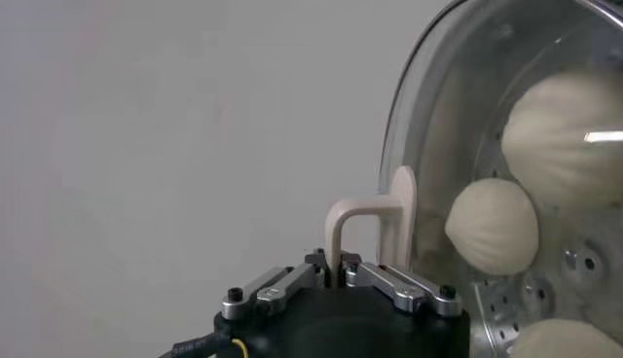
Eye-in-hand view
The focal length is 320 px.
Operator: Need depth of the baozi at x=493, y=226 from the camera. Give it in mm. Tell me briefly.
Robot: The baozi at x=493, y=226 sits 237 millimetres from the camera.
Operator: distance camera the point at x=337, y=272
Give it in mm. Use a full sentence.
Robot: Seen from the camera, the point at x=337, y=272 lies at a depth of 214 millimetres.
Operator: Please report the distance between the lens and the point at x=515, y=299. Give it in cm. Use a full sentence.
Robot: The range from the camera to the point at x=515, y=299 is 25.7 centimetres.
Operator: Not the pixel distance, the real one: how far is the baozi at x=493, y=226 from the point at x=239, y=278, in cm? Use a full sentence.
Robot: A straight line from the baozi at x=493, y=226 to the point at x=239, y=278 would be 40.9 centimetres long.
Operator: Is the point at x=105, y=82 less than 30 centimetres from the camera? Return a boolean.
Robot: false
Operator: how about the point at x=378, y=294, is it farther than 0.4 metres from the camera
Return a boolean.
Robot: false
